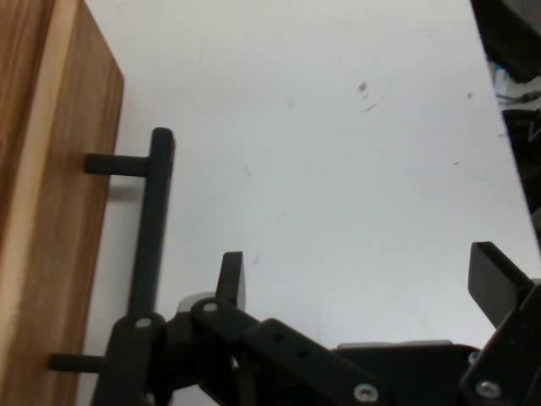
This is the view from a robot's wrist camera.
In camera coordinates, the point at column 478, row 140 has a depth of 400 millimetres.
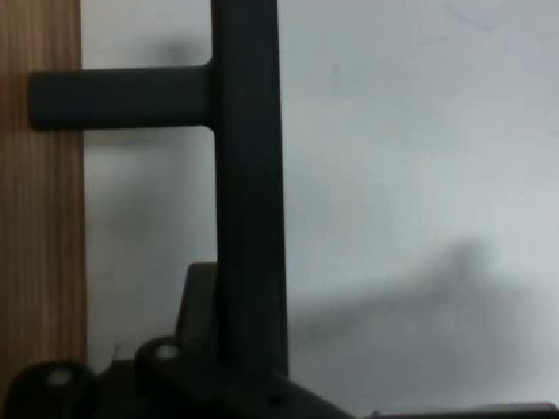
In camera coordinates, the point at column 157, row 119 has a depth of 174 millimetres.
